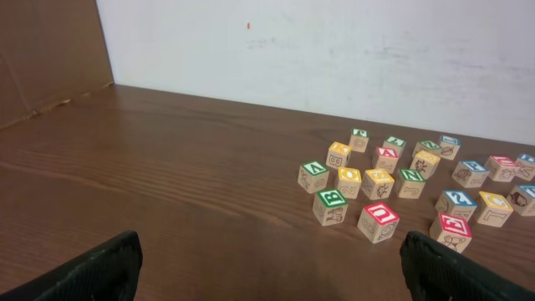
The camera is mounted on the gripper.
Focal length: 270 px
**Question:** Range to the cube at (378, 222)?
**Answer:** Around 0.295 metres

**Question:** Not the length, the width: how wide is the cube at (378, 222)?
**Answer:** Around 0.045 metres

